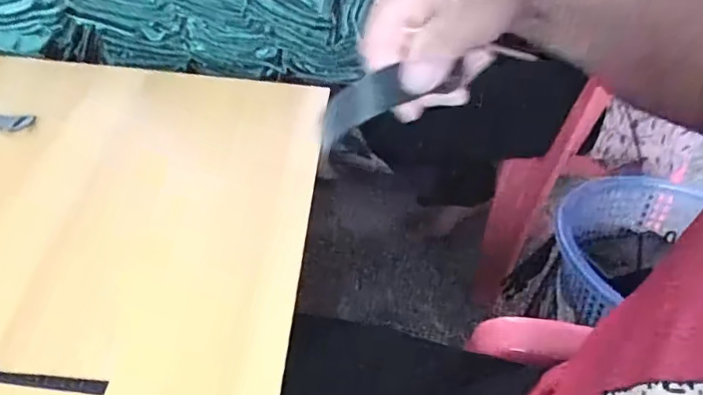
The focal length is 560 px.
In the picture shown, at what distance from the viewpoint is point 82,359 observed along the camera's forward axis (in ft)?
1.897

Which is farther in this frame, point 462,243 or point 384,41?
point 462,243

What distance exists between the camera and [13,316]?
55.8 centimetres

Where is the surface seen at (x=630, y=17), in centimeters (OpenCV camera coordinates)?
(15.9, -10.2, 33.5)

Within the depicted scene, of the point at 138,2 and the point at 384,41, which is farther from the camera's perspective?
the point at 138,2

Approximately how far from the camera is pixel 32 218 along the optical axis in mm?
552

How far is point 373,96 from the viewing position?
0.268 m

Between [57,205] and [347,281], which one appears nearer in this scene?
[57,205]

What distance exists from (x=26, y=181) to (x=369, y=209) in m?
0.522

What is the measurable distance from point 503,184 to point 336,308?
0.371m

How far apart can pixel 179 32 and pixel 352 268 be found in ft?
1.693

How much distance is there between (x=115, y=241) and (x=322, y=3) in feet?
1.095

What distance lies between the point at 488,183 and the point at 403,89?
64.3 centimetres

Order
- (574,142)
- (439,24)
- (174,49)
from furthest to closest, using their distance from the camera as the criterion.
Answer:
(574,142)
(174,49)
(439,24)

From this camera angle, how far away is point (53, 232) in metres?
0.559

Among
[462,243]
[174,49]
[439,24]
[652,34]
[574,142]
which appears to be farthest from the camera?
[462,243]

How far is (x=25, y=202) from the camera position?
1.792 feet

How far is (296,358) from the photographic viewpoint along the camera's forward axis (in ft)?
1.523

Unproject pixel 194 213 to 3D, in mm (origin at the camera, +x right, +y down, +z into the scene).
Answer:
(-166, 18, 574)

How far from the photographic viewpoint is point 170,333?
1.951ft

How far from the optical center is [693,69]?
1.182 ft

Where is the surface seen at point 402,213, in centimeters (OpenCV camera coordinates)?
(8.2, 2.9, 93.0)

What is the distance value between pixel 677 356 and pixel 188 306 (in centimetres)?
49.9
